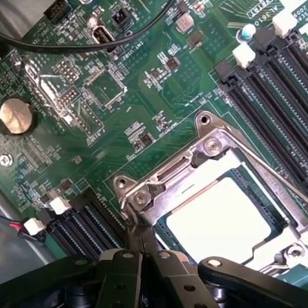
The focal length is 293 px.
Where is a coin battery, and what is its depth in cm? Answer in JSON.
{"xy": [15, 115], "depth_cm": 16.2}
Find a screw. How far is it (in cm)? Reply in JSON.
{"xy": [142, 196], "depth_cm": 15.7}
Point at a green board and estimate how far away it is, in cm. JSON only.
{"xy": [141, 102], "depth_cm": 15.4}
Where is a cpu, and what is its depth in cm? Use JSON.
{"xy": [224, 215], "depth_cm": 14.9}
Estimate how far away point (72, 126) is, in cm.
16.3
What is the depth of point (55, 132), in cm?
16.5
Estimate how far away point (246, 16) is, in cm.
13.8
